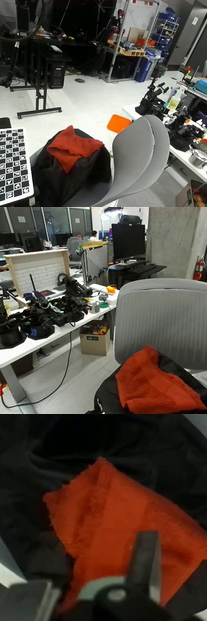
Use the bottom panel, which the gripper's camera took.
What's the camera's distance to the towel at (110, 509)?
Answer: approx. 61 centimetres
How far does the camera sit from the spot at pixel (72, 591)?
Answer: approx. 69 centimetres
Which is farther away in this picture, the spot at pixel (121, 491) or the spot at pixel (179, 480)?
Answer: the spot at pixel (179, 480)
Which object has the greater depth, the spot at pixel (9, 486) or the spot at pixel (90, 481)?
Answer: the spot at pixel (9, 486)
Compute the depth of the spot at pixel (88, 529) in camera coordinates.
Answer: approx. 64 centimetres
